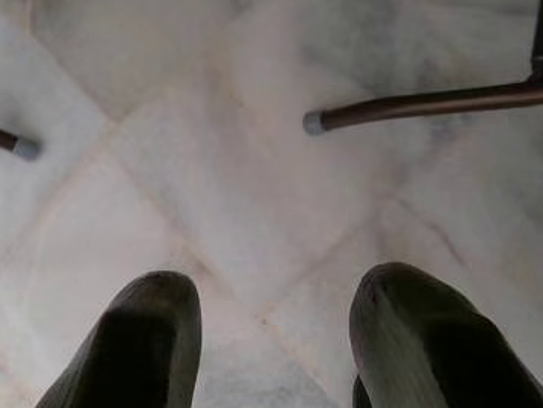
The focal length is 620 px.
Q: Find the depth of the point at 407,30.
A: Approximately 73.0 centimetres
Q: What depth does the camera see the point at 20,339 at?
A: Approximately 69.5 centimetres
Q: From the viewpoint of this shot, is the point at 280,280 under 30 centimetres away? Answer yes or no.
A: No
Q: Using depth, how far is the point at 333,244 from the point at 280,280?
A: Approximately 7.1 centimetres
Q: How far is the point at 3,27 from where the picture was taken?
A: Approximately 78.3 centimetres
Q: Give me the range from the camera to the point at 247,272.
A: Approximately 68.7 centimetres
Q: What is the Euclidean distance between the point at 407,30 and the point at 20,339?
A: Approximately 57.2 centimetres
